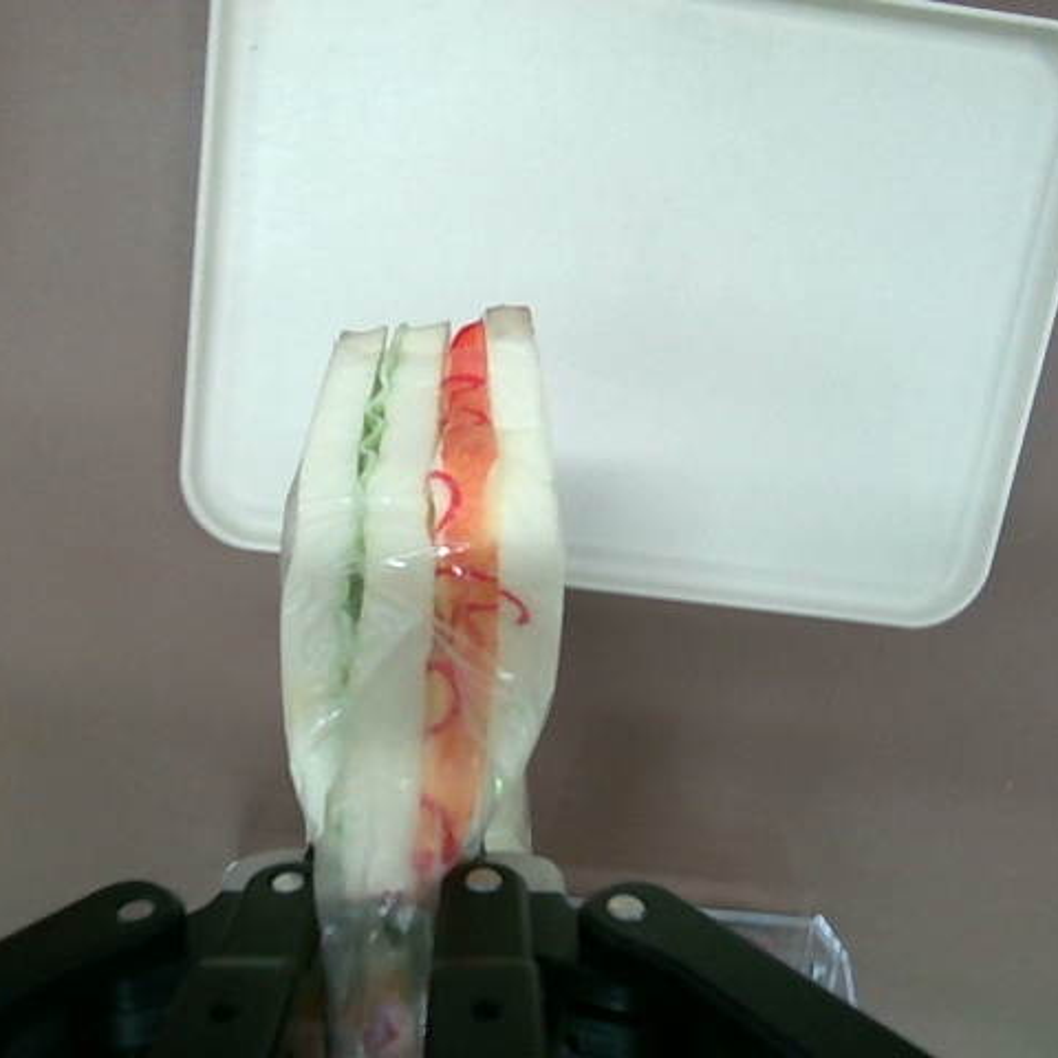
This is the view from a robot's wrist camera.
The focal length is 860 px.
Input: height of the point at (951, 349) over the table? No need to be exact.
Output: It's 0 mm up.
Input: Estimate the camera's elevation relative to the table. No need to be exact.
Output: It's 394 mm up.
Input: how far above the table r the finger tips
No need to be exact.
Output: The drop is 244 mm.
